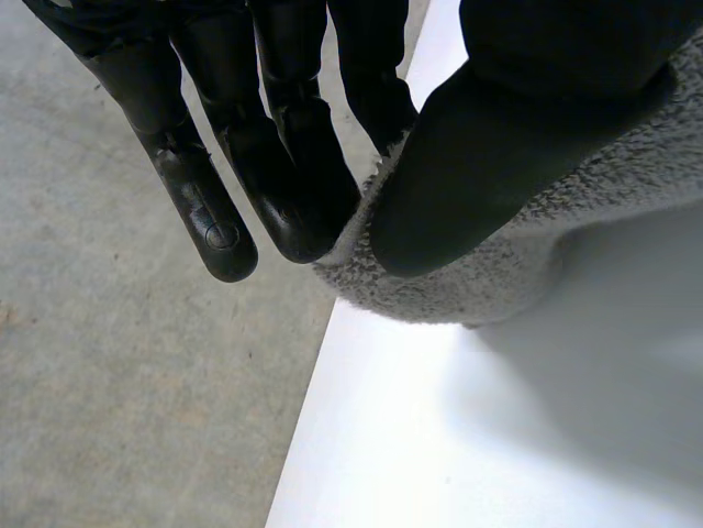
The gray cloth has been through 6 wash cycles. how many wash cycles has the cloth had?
6 wash cycles
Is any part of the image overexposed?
Yes, part of the white surface is blown out to near pure white.
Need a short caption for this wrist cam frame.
Black robot hand gripping gray cloth
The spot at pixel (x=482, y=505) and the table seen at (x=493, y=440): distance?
roughly 4.0 cm
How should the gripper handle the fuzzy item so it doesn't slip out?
Pinch a thick fold firmly
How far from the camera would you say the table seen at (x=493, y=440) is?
roughly 28.3 cm
